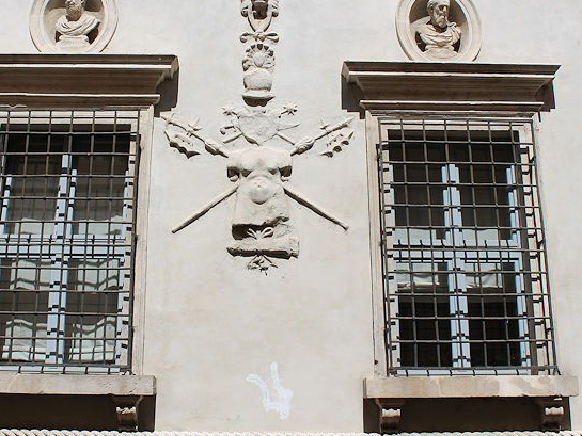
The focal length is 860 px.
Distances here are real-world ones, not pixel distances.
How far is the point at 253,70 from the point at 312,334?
206 centimetres

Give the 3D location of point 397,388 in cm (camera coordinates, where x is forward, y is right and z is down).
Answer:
(581, 72, 115)

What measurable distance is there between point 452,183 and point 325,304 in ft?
4.25

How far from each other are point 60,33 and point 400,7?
2705 millimetres

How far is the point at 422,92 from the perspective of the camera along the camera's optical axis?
656 cm

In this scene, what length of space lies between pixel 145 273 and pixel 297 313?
1.13 meters

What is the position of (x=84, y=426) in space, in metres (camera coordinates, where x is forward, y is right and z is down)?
(5.92, -1.42, 1.44)

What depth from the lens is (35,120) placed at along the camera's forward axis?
6501mm

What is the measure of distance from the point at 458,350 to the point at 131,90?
10.2 feet

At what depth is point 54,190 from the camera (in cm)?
655

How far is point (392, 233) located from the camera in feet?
21.0

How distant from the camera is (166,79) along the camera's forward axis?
6.52m

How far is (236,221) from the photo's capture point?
6.23 meters

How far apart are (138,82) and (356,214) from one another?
1923 mm

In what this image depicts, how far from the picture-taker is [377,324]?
6127mm

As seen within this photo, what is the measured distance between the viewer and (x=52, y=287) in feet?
20.9

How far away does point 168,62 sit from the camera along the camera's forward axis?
20.9 ft

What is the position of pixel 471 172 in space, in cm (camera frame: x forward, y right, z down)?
(636, 133, -34)
